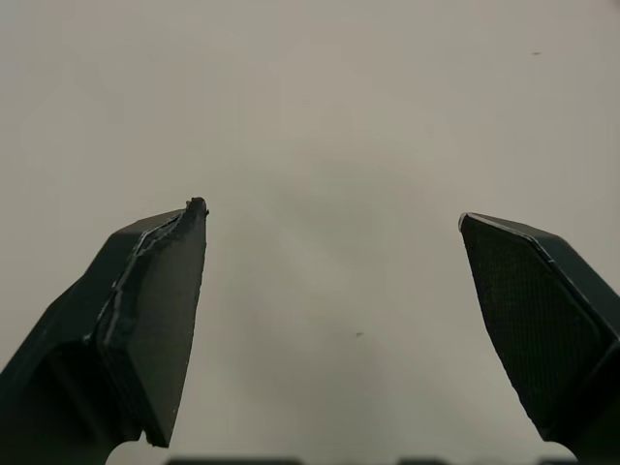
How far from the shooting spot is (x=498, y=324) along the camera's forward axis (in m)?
0.082

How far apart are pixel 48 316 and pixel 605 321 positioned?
0.084 metres

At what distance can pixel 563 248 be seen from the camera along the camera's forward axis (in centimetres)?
6.8

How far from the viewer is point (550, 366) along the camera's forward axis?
0.215 feet

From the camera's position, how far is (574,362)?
0.060m

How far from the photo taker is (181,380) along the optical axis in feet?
0.255

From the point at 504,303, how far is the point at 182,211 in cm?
7.2

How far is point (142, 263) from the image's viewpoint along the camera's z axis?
6.4 cm

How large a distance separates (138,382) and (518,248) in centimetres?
7.2

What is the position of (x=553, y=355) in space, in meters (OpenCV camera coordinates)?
(0.042, 0.021, 0.065)

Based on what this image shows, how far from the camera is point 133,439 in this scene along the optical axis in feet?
0.212

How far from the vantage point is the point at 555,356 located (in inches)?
2.54

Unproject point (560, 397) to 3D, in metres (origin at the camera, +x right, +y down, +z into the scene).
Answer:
(0.043, 0.028, 0.064)

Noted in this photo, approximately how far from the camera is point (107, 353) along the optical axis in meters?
0.054

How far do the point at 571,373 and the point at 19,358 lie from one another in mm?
84

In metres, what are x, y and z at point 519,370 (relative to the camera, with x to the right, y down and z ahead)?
(0.042, 0.028, 0.074)
